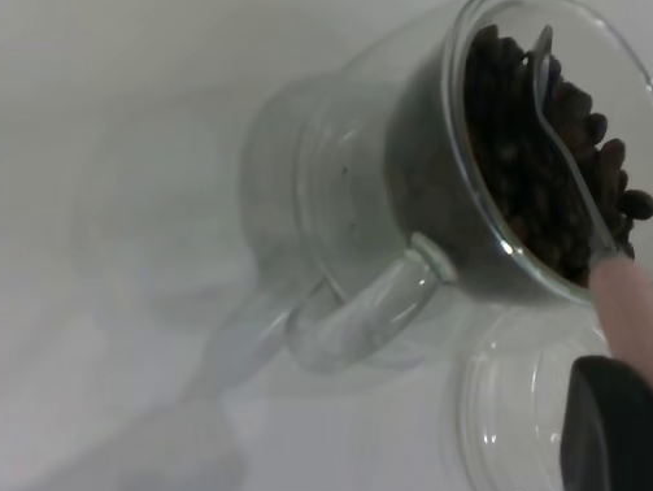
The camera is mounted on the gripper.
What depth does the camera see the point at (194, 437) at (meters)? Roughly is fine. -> 0.21 m.
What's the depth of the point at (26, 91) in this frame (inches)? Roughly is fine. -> 8 in.
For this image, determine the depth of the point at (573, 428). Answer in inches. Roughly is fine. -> 5 in.
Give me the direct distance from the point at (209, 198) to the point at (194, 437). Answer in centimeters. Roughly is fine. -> 7 cm.
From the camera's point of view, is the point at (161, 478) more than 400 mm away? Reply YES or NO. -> NO.
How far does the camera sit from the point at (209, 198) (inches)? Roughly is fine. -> 9 in.
